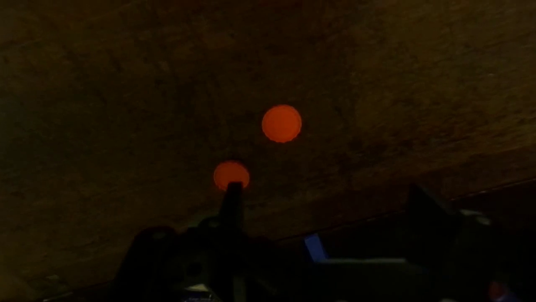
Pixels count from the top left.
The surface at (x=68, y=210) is 0.0 cm above the table.
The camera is 22.2 cm above the table.
